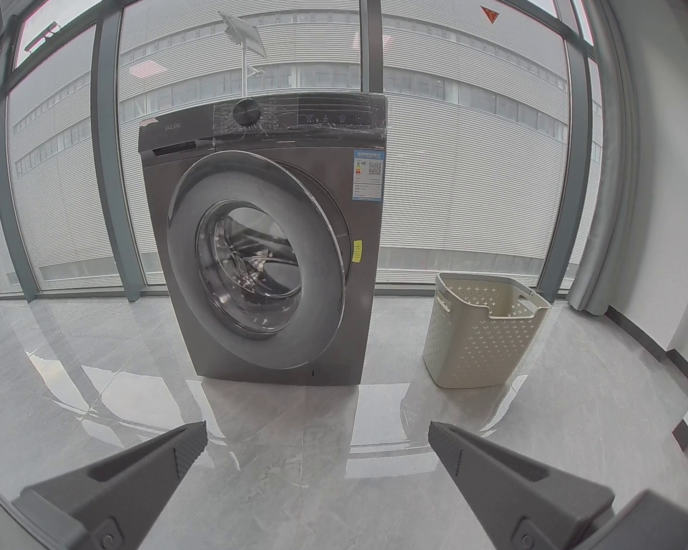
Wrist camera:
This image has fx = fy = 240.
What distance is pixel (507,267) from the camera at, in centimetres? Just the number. 154.9
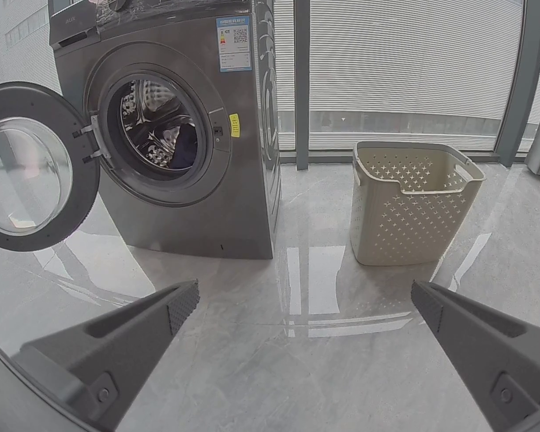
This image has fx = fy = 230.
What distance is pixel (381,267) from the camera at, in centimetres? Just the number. 71.8
